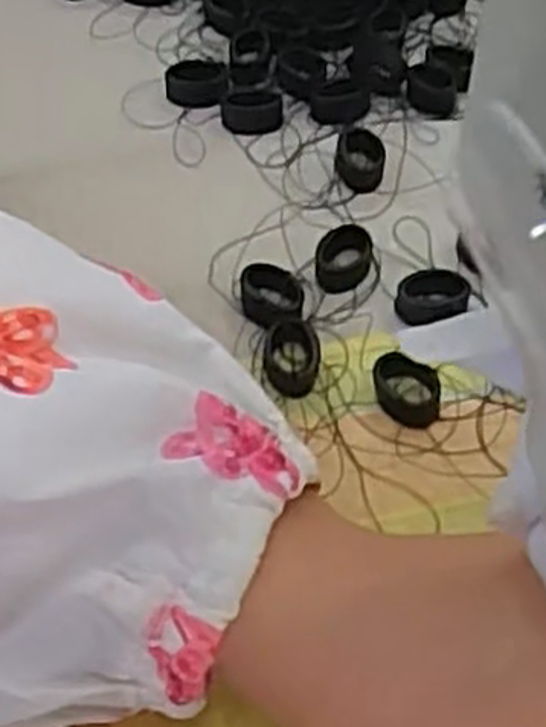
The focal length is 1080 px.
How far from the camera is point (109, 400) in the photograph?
22.0 centimetres

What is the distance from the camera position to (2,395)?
209mm

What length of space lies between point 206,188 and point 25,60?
10.0 cm

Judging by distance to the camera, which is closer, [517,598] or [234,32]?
[517,598]

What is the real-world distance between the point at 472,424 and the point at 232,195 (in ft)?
0.348

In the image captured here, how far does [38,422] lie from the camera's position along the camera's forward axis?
8.21 inches

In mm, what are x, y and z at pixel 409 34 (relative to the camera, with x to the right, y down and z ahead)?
(50, -120, 383)

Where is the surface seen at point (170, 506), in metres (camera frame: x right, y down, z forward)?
(-0.019, 0.027, 0.208)

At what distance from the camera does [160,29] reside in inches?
15.13

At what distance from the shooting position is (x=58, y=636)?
21.0 cm

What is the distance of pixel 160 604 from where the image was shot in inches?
8.19

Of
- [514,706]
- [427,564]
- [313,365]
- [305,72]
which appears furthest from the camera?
[305,72]

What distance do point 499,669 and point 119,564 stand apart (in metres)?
0.073

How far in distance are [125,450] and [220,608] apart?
0.116ft

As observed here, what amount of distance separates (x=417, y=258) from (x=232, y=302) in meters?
0.062

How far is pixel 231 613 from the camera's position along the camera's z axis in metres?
0.208

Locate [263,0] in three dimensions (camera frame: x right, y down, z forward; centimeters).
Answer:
(-0.4, -13.2, 38.4)

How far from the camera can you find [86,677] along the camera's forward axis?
216 mm

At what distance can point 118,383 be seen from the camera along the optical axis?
0.226m

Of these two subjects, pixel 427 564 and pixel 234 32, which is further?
pixel 234 32

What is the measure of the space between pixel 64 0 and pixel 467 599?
0.925 feet

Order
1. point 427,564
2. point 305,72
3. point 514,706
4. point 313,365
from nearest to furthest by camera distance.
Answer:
point 514,706
point 427,564
point 313,365
point 305,72

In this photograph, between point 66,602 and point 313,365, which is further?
point 313,365
